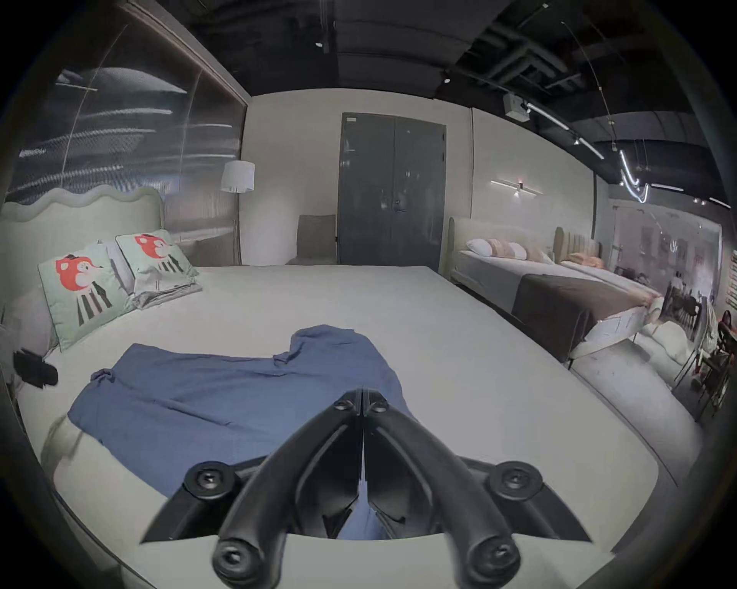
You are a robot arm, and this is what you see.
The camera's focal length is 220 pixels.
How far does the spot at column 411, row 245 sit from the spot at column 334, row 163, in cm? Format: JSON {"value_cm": 151}
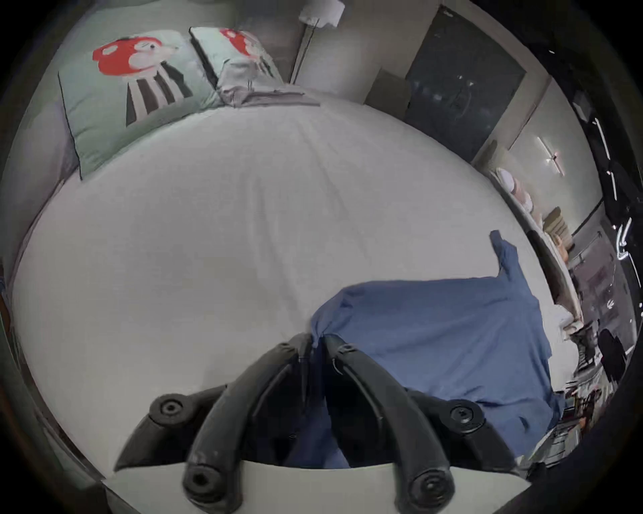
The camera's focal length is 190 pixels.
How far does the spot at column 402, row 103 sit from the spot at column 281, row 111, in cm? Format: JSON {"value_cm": 159}
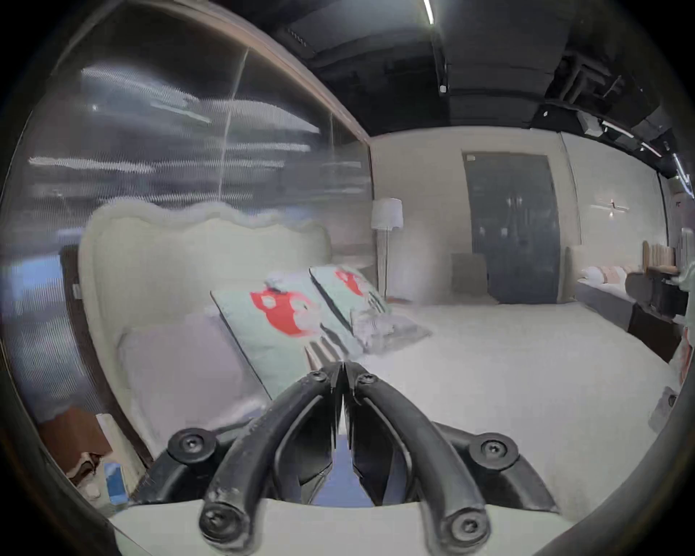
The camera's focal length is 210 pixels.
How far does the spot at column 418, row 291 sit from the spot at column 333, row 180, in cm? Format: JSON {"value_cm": 191}
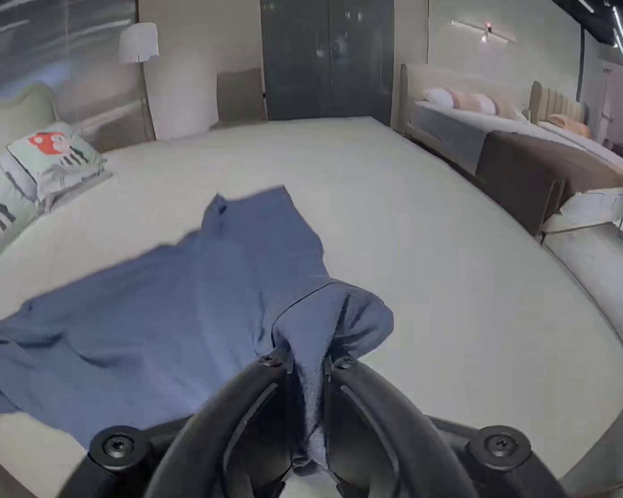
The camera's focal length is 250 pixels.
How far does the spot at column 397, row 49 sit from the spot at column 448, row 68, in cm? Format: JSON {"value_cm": 69}
